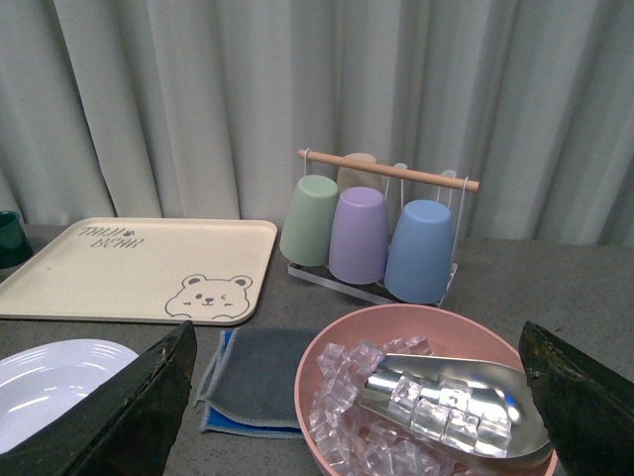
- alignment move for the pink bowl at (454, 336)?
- right: 12.5 centimeters, then down: 20.3 centimeters
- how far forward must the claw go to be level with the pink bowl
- ~21.2 centimeters
